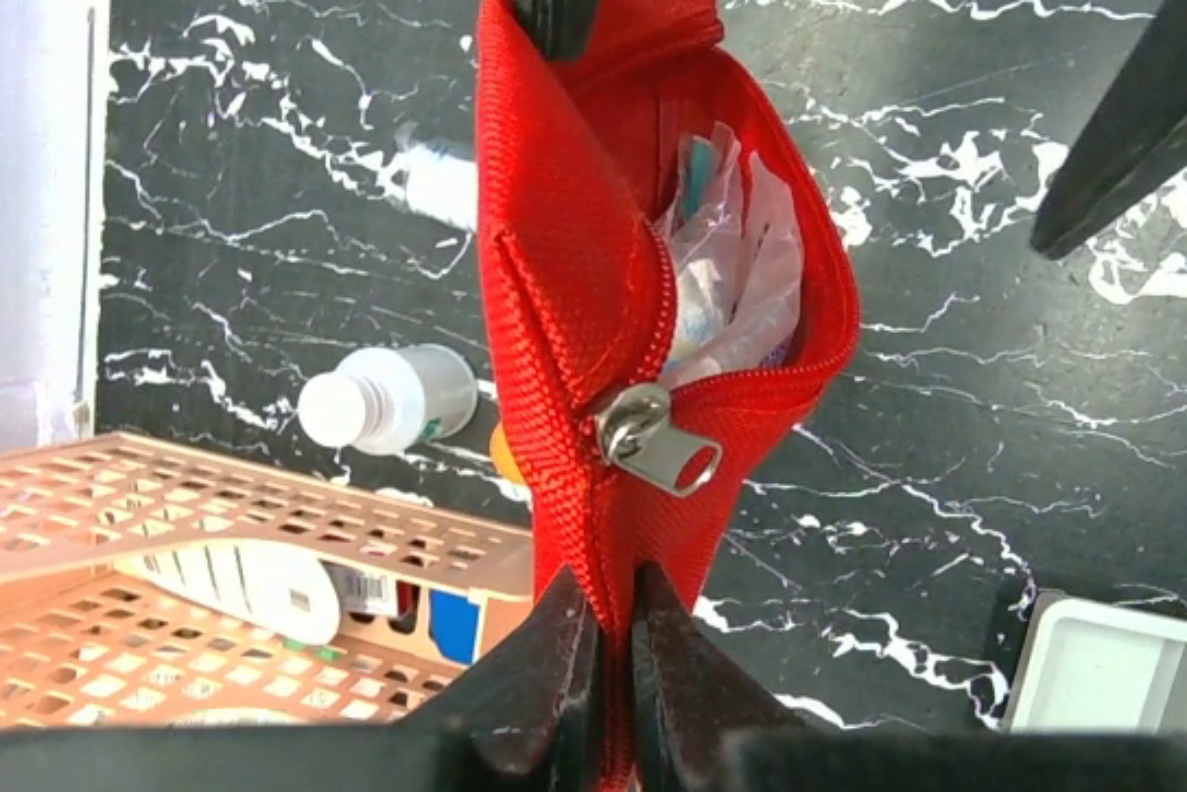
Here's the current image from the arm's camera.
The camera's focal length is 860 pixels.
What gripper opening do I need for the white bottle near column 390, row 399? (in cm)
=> 4.4
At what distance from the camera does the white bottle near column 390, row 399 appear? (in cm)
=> 35.4
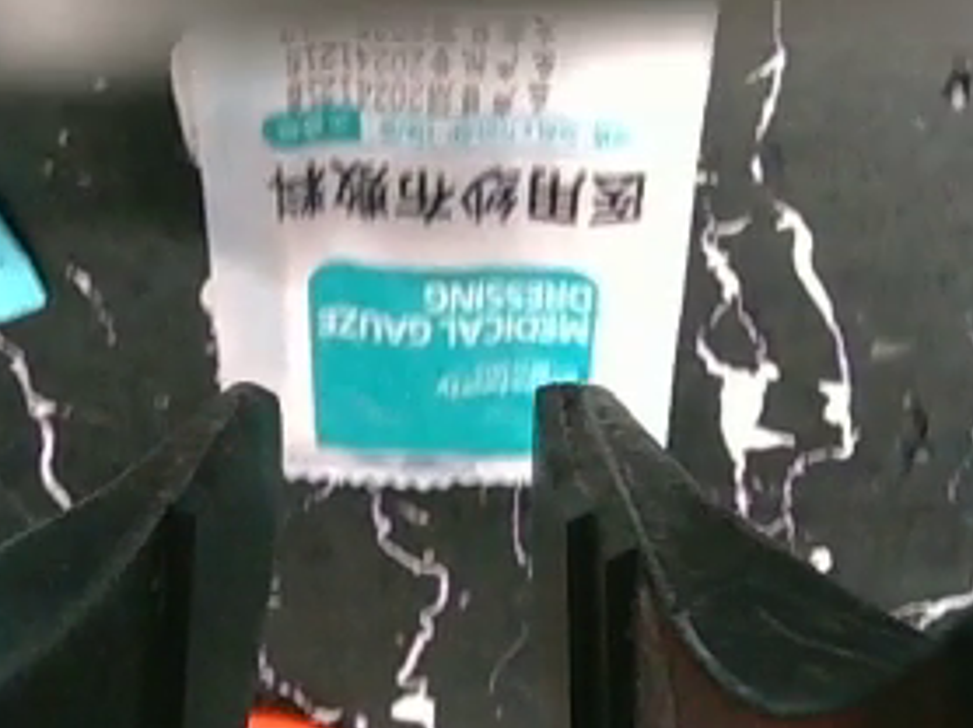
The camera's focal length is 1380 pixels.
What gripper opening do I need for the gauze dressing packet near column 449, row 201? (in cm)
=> 5.8
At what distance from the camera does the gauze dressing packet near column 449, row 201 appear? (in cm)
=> 16.3
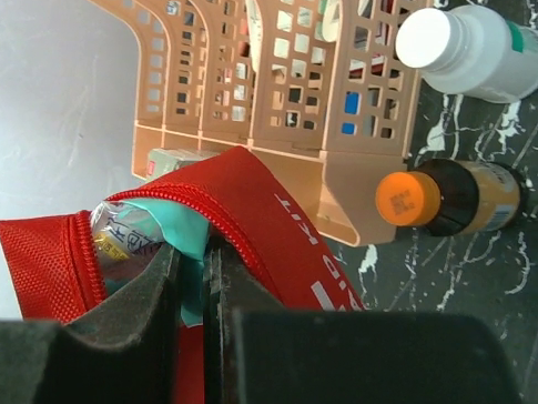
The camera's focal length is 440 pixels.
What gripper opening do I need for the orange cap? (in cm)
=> 3.1
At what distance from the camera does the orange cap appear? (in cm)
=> 22.3
